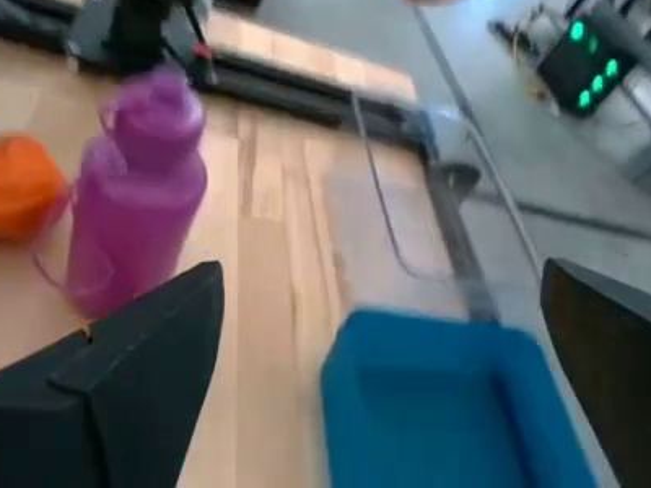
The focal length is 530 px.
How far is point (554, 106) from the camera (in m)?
3.28
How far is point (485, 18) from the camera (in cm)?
381.3
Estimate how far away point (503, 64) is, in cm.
337.4
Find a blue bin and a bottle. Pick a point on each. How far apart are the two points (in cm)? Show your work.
Blue bin: at (445, 409), depth ≈ 44.3 cm
Bottle: at (140, 186), depth ≈ 28.9 cm
Difference across the image ≈ 27.2 cm
Depth difference = 44.3 - 28.9 = 15.4 cm
Straight-line distance = √(difference across the image² + depth difference²) = √(27.2² + 15.4²) = 31.3 cm
